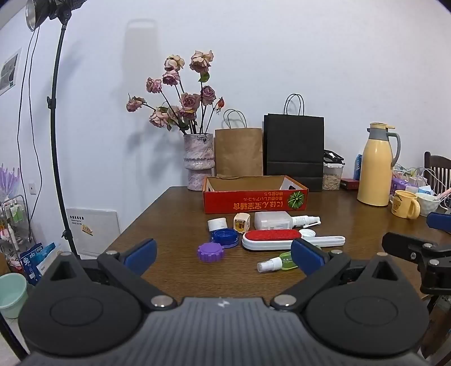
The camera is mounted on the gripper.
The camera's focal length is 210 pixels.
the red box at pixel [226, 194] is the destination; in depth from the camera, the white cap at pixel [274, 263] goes farther
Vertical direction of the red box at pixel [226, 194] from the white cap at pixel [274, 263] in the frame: up
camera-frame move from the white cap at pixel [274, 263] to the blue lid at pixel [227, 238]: 0.080 m to the left, 0.024 m up and 0.096 m forward
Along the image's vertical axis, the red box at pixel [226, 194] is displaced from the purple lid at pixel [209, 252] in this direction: up.
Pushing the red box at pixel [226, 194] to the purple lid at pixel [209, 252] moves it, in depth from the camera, closer
